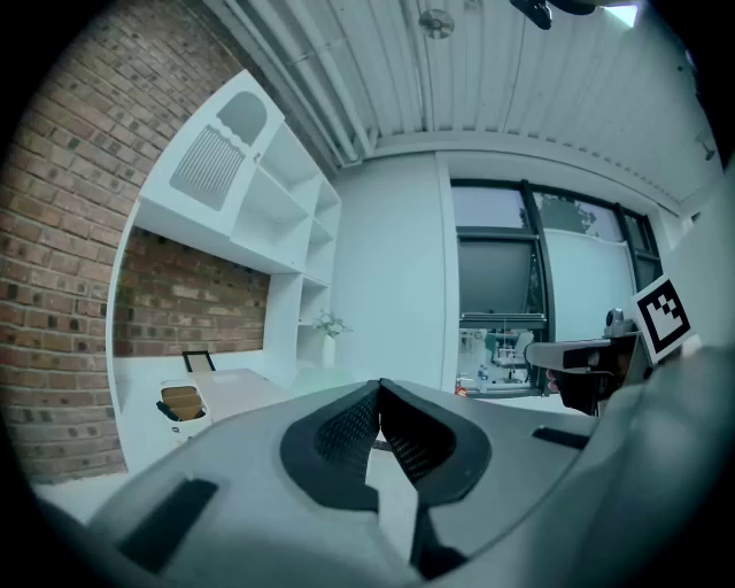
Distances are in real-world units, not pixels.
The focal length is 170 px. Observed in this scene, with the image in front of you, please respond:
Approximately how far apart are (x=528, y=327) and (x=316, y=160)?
243.3 centimetres

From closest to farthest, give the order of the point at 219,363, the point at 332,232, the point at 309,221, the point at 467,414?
1. the point at 467,414
2. the point at 219,363
3. the point at 309,221
4. the point at 332,232

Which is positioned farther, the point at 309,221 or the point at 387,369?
the point at 387,369

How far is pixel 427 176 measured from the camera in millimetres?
1428

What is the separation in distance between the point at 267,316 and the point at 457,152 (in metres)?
2.23

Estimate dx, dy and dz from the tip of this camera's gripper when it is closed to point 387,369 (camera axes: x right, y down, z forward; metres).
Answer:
(0.094, 0.498, 1.113)

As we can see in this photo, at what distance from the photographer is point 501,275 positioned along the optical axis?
1476mm

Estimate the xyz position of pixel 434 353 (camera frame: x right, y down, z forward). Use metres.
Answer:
(0.435, 0.420, 1.175)

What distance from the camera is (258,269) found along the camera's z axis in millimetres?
794

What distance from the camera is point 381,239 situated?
1.40 metres

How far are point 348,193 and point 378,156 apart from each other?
530 mm

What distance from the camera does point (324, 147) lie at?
1.32 meters

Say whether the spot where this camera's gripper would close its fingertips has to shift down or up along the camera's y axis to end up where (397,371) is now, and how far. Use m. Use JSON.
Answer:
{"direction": "down", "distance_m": 0.510}

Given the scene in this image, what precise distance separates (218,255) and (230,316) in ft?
1.02

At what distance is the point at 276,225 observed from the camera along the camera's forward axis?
91.4 cm

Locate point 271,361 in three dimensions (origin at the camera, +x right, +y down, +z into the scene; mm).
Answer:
(-536, 350, 805)

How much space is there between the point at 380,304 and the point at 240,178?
43.92 inches

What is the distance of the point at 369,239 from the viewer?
1.43 meters

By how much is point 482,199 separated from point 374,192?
1208mm

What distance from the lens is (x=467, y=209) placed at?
1625 mm

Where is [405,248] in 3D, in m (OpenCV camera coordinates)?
(0.256, -0.366, 1.346)

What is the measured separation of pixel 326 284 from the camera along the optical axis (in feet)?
3.55

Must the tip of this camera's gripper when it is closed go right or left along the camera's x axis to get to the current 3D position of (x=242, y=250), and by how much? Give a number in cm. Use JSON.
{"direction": "left", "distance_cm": 49.0}

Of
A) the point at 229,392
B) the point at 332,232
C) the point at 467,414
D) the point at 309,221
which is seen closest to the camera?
the point at 467,414

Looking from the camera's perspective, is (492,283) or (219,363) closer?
(219,363)

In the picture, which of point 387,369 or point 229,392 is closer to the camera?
point 229,392

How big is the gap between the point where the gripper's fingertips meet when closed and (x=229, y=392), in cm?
51.2
